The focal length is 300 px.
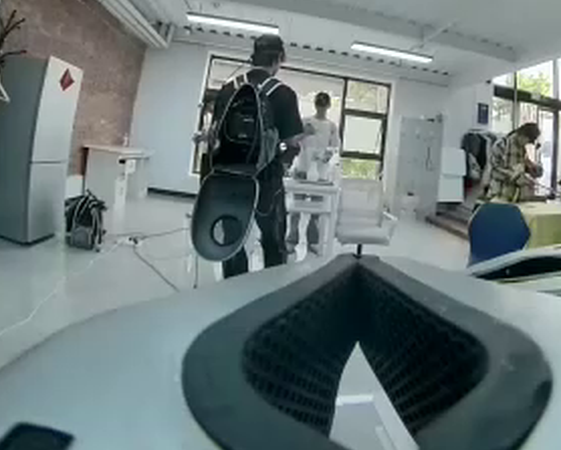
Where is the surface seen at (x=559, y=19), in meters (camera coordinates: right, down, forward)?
(3.043, -2.039, 1.889)

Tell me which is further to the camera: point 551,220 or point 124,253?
point 124,253

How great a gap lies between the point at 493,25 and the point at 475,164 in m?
3.07

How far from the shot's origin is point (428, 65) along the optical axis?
424.0 centimetres

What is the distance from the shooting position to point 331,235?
2.77 metres

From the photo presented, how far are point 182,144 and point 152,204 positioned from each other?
3.898 feet

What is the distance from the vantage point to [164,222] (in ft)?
12.44

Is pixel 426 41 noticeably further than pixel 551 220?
Yes

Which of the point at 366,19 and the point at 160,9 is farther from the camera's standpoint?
the point at 160,9

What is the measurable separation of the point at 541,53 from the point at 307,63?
3783 mm

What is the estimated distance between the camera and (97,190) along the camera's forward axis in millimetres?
3992

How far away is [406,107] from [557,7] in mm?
3108

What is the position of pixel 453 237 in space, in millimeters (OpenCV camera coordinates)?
(2456, 303, 4101)

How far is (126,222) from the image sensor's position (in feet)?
11.69

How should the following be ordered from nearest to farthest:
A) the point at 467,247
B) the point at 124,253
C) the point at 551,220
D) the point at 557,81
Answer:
the point at 551,220, the point at 124,253, the point at 467,247, the point at 557,81

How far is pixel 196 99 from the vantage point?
488.4cm

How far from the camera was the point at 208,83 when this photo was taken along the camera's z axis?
4.78 meters

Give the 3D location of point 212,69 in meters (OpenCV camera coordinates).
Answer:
(-1.246, -2.518, 4.725)

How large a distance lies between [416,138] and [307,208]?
3204 mm

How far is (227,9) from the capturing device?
357.2 cm

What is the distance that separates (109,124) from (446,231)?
214.96 inches

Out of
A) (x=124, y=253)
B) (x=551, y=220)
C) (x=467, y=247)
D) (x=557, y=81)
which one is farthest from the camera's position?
(x=557, y=81)

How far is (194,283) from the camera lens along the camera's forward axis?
8.000 ft
